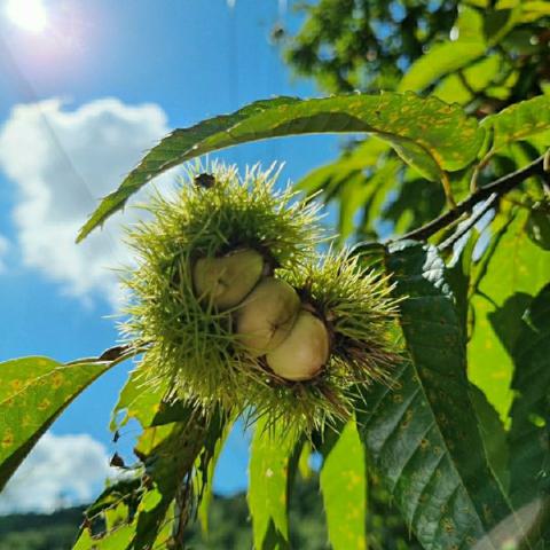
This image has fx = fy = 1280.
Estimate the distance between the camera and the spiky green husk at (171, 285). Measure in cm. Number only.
38.2
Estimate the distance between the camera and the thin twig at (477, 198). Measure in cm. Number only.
46.2
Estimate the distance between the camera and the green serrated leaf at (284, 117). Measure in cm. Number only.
36.1
